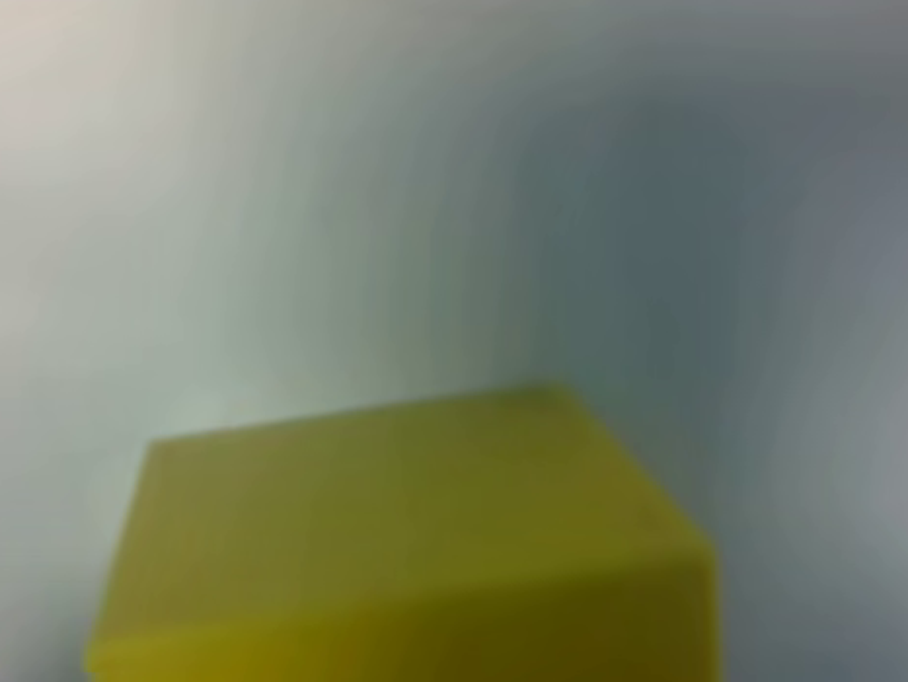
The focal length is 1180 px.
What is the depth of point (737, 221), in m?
0.112
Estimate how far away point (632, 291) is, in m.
0.113
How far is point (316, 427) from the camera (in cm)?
11.1
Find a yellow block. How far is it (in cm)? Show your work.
Position in the image: (416, 651)
Edges: (90, 655), (718, 655)
Apparent size = 718 - 90 = 628 px
True size ≈ 4.2 cm
Distance = focal length * true size / apparent size = 1180 * 4.2 / 628 = 7.9 cm
